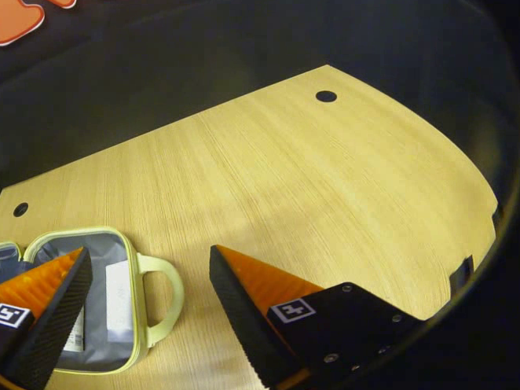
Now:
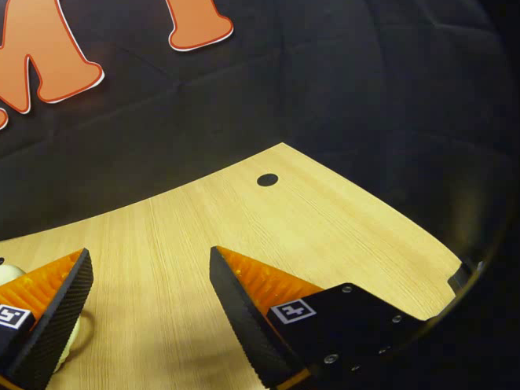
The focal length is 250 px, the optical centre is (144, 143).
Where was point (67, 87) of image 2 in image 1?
out of view
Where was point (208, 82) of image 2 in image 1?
out of view
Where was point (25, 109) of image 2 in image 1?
[69, 3]
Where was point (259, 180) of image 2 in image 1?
[318, 96]
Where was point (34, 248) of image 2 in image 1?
[64, 184]
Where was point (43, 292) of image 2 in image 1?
on the gripper
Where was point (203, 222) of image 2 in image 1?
[273, 136]
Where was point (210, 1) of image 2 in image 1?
out of view
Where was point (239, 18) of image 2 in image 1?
out of view
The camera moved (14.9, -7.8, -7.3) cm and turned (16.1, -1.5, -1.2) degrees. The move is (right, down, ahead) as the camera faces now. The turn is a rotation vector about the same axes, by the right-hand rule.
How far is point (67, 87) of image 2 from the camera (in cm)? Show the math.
Match in image 1: out of view, so can't triangulate
Depth by eye ≈ 49.8 cm
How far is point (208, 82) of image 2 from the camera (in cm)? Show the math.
Match in image 1: out of view, so can't triangulate
Depth by eye ≈ 54.2 cm
